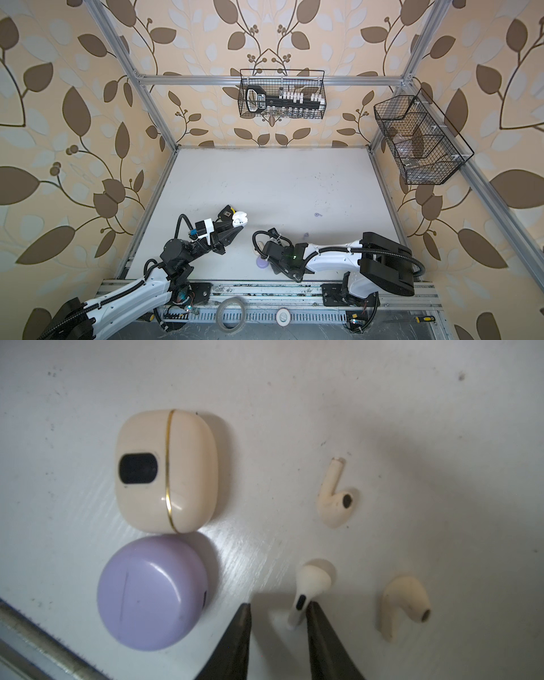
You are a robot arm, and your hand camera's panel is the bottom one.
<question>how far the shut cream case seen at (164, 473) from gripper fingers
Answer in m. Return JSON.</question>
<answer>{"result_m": 0.08}</answer>
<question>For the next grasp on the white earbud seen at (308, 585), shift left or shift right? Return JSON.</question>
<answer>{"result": "right"}</answer>
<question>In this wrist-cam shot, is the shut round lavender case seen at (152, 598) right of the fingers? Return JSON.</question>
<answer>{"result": false}</answer>
